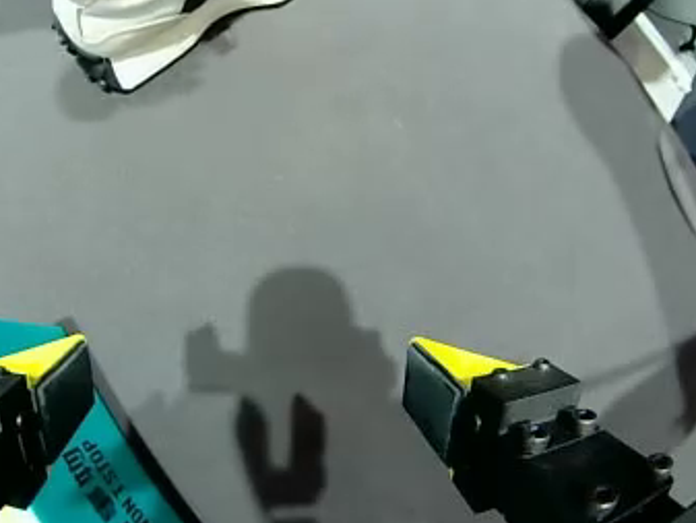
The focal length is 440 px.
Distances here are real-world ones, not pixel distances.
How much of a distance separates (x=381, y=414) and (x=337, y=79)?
25.6 cm

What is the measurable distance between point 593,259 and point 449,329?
0.157 m

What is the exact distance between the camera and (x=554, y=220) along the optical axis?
1.132 feet

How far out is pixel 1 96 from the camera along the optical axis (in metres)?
0.270

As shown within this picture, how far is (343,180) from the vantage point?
0.316 meters

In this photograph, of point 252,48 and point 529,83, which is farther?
point 529,83

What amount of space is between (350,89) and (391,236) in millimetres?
122

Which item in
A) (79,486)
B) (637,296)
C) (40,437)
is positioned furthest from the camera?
(637,296)

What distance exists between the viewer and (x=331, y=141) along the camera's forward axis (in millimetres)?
319

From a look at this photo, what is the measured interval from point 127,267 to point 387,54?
0.886 ft

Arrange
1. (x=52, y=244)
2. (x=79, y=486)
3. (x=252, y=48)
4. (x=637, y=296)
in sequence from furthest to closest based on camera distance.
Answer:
(x=637, y=296) → (x=252, y=48) → (x=52, y=244) → (x=79, y=486)

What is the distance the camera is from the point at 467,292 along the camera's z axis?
1.048 ft

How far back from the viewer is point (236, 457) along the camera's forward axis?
0.270m

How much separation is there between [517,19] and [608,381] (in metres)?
0.358

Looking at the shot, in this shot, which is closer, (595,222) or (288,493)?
(288,493)

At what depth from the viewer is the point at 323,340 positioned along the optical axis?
0.967ft

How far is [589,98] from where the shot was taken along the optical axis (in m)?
0.379

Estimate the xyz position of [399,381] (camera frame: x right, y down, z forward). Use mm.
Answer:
(38, 85, 300)

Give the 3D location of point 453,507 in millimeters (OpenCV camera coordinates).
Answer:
(87, 190, 292)

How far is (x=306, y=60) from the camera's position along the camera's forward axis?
1.074 ft

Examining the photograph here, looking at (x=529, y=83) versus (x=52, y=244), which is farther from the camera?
(x=529, y=83)

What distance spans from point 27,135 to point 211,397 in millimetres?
253

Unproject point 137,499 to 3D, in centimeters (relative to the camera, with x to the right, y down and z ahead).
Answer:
(-11.6, 15.0, 21.4)
